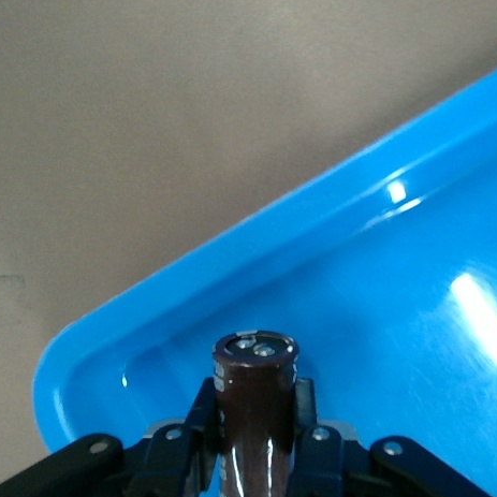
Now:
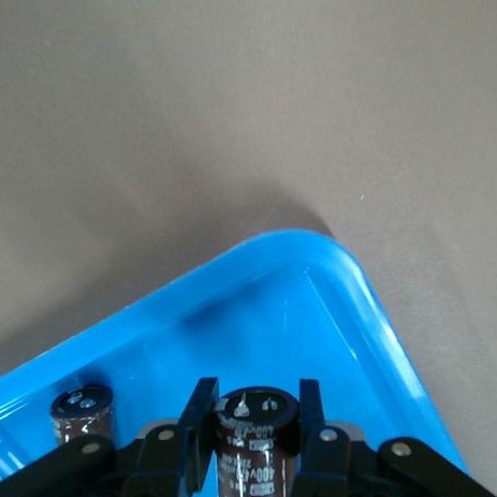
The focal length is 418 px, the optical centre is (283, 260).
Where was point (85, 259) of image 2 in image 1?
[289, 129]
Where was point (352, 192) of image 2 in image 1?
out of view
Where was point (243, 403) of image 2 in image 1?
moved
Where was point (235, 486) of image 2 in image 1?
moved
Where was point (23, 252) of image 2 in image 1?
[216, 124]
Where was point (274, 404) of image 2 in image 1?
moved
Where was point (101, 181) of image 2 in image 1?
[319, 28]
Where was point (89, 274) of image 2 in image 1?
[292, 148]
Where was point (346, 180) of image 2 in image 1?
out of view
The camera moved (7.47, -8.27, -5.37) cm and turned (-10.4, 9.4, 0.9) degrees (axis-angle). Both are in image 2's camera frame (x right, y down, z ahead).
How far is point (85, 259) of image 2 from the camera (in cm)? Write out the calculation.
Match in image 1: (289, 129)
Lens distortion: small
Corrected for the turn = (289, 129) rotated by (10.4, -9.4, -0.9) degrees = (215, 38)
Parallax in y = 38 - 259 = -221 px
Pixels from centre = 38 - 260 = -222 px
Depth = (focal length * move down - pixels from centre * move ahead) / parallax = (418 * (-8.27) - (-222) * (-5.37)) / (-221) = (-3456.86 - 1192.14) / (-221) = -4649 / (-221) = 21.0 cm
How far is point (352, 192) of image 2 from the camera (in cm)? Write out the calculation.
Match in image 1: out of view, so can't triangulate
Depth by eye ≈ 20.2 cm
